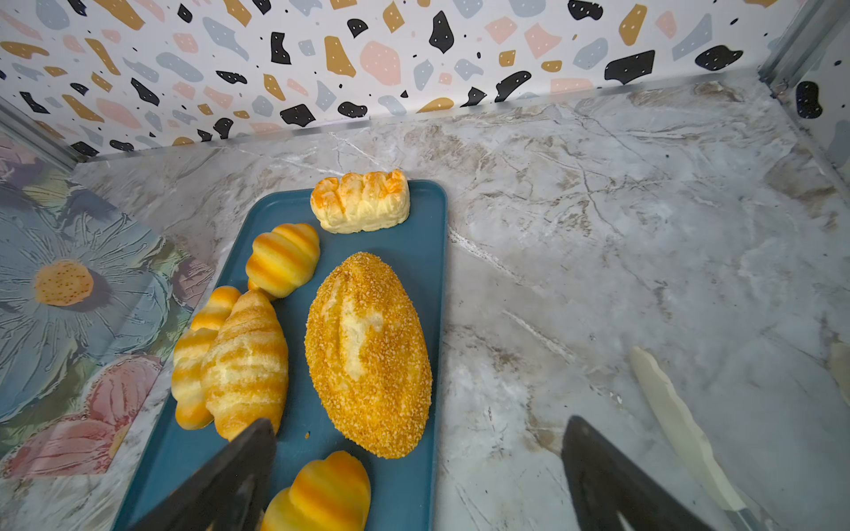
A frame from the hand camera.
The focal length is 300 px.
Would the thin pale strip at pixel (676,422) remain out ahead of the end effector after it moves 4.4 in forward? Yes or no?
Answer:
No.
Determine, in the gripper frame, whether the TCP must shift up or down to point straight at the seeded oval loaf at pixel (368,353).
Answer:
Down.
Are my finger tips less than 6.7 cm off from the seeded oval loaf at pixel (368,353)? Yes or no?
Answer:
No.
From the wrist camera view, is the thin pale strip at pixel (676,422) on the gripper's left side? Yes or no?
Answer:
No.
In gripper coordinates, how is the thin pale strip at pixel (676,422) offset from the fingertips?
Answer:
Right: 6.6 in, then down: 3.4 in, then forward: 2.7 in.
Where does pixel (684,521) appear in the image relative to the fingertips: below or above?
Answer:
Below.
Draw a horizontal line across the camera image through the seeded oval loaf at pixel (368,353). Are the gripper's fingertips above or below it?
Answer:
Below.
